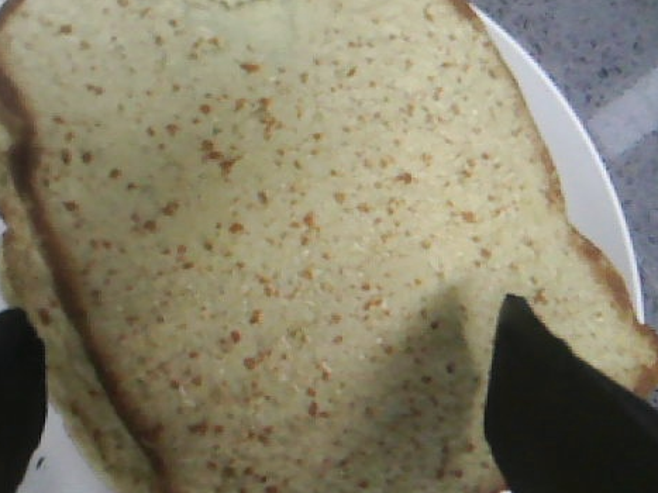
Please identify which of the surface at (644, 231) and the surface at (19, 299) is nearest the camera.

surface at (19, 299)

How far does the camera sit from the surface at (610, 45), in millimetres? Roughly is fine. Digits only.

220

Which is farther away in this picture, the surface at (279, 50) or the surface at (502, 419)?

surface at (279, 50)

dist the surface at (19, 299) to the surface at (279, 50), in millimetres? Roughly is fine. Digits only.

73

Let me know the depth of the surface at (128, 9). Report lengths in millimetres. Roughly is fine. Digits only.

130

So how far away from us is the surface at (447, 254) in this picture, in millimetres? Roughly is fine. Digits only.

144

